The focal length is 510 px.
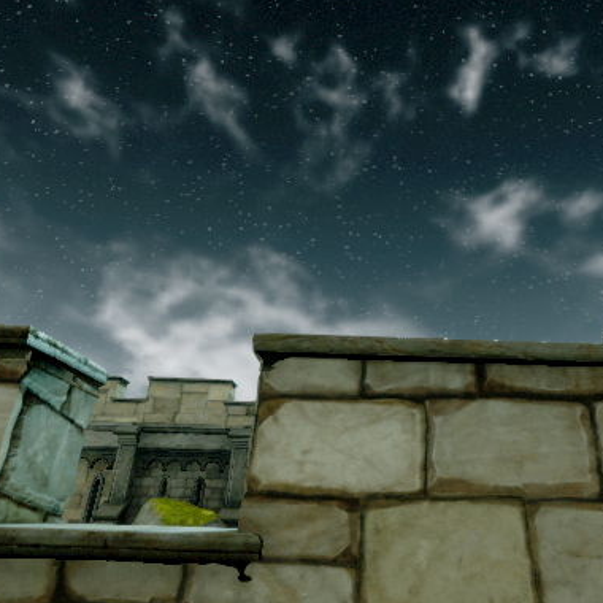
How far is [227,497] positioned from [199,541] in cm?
1280

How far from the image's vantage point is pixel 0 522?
1.99 meters

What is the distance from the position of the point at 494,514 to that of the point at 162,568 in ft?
3.84

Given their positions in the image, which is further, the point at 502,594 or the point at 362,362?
the point at 362,362

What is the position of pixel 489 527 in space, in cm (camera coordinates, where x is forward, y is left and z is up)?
(163, -67, -80)

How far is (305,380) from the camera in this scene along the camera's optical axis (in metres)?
2.02

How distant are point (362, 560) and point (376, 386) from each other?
0.66 m

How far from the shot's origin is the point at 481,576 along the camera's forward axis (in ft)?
5.07

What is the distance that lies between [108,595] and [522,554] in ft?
4.61

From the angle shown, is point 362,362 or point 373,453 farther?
point 362,362

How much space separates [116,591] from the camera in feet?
5.38

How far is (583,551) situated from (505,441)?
458mm

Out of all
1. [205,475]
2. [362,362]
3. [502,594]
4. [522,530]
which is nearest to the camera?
[502,594]

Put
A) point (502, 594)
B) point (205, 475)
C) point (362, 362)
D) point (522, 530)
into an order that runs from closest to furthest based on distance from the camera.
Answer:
point (502, 594)
point (522, 530)
point (362, 362)
point (205, 475)

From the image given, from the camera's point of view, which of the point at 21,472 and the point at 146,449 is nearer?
the point at 21,472

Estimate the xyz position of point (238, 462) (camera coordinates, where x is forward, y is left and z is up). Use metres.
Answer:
(14.05, 1.72, -4.62)

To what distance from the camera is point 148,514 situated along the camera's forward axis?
1214 centimetres

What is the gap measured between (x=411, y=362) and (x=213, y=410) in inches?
543

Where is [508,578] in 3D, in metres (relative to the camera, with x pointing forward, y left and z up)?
(1.54, -0.70, -0.94)

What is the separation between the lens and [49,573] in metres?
1.69

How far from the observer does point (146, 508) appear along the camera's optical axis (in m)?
12.5

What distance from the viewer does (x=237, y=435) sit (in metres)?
14.2

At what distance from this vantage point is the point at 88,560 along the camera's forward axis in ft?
5.61
